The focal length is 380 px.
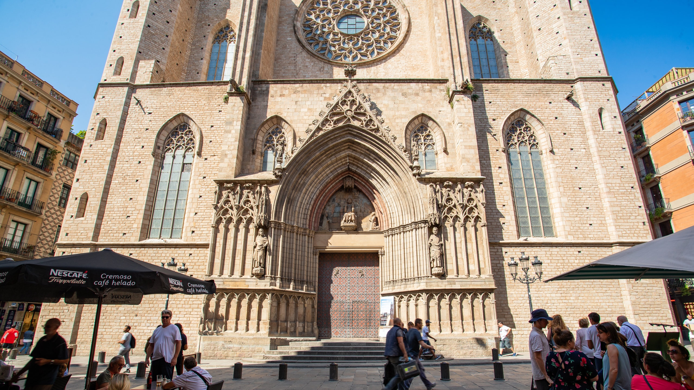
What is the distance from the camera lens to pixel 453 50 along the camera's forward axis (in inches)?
652

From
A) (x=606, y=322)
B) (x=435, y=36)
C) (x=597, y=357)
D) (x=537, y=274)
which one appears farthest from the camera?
(x=435, y=36)

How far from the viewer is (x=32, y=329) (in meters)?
22.0

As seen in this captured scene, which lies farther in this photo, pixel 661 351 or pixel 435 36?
pixel 435 36

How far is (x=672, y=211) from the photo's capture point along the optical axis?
68.6 ft

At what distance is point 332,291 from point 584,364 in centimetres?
1152

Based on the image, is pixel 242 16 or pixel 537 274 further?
pixel 242 16

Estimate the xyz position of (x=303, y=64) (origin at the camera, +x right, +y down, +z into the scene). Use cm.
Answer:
(-233, -703, 2033)

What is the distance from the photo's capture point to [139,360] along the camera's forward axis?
12250 millimetres

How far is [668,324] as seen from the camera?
12.4 metres

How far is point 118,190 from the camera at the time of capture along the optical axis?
15461 millimetres

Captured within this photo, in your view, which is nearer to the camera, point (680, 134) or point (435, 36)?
point (435, 36)

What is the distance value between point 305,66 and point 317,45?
1692mm

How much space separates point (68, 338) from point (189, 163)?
7.62m

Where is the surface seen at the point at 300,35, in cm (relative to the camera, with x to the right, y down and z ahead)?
(-256, -887, 2092)

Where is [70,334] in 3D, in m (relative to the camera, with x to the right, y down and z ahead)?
(-9.76, 4.93, 13.35)

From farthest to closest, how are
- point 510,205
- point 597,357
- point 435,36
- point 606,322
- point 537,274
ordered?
1. point 435,36
2. point 510,205
3. point 537,274
4. point 597,357
5. point 606,322

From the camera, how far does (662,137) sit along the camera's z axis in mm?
22281

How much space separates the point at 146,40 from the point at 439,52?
13789 mm

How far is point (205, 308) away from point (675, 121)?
2647cm

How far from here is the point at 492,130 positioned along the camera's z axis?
627 inches

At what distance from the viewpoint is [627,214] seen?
14203 mm

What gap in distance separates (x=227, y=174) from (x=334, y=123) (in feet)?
15.0
